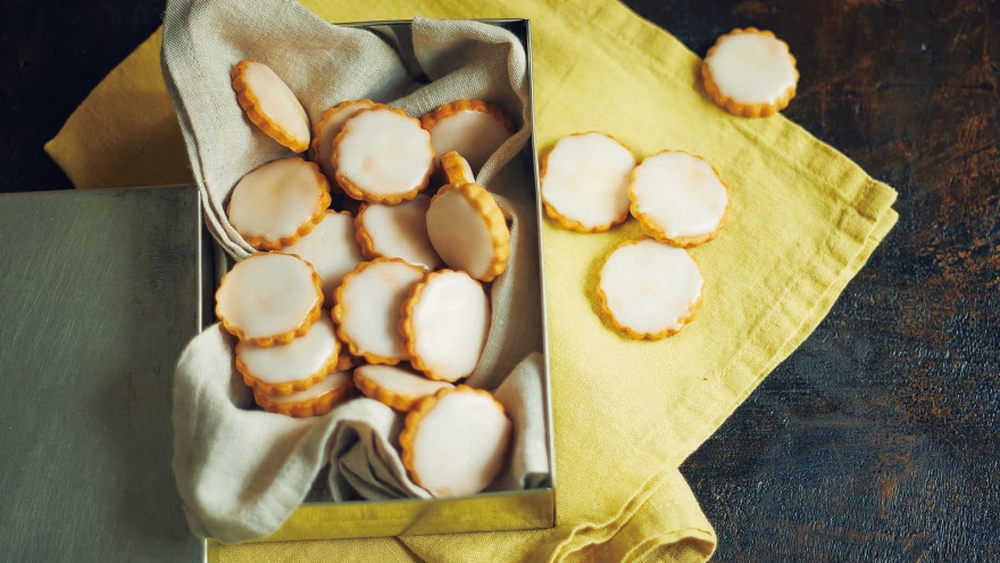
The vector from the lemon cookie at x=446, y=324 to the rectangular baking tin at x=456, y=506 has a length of 8.7 centimetres.
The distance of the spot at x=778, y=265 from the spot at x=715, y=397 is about 8.0 centimetres.
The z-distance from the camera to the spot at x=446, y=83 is 71.7 centimetres.
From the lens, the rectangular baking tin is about 63.2 centimetres away.
